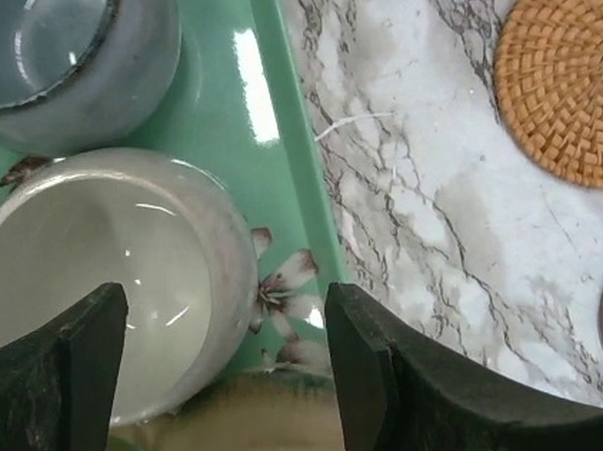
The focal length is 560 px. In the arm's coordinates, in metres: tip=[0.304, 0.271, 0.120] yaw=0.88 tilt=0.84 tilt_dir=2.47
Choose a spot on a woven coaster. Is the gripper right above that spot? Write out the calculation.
Woven coaster: at (599, 72)
Spot straight below the gripper: (228, 282)
Error right in the picture ≈ 0.160 m
Error up in the picture ≈ 0.080 m
Picture right, in the arm's axes = (cos(yaw), sin(yaw)) = (cos(0.88), sin(0.88)) = (0.637, 0.771)
Picture up, in the arm's axes = (-sin(yaw), cos(yaw)) = (-0.771, 0.637)
Move = error right × picture right + error up × picture up = 0.160 × (0.637, 0.771) + 0.080 × (-0.771, 0.637) = (0.040, 0.174) m
Target = tip + move = (0.304, 0.271) + (0.040, 0.174) = (0.344, 0.445) m
Length of the move = √(0.040² + 0.174²) = 0.179 m
Lined up (within 0.02 m)? 0.179 ≥ 0.02, so no
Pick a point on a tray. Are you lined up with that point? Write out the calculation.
Tray: at (230, 117)
Spot straight below the gripper: (228, 282)
Error right in the picture ≈ -0.002 m
Error up in the picture ≈ 0.061 m
Picture right, in the arm's axes = (cos(yaw), sin(yaw)) = (cos(0.88), sin(0.88)) = (0.637, 0.771)
Picture up, in the arm's axes = (-sin(yaw), cos(yaw)) = (-0.771, 0.637)
Move = error right × picture right + error up × picture up = -0.002 × (0.637, 0.771) + 0.061 × (-0.771, 0.637) = (-0.048, 0.037) m
Target = tip + move = (0.304, 0.271) + (-0.048, 0.037) = (0.256, 0.308) m
Length of the move = √((-0.048)² + 0.037²) = 0.061 m
Lined up (within 0.02 m)? 0.061 ≥ 0.02, so no
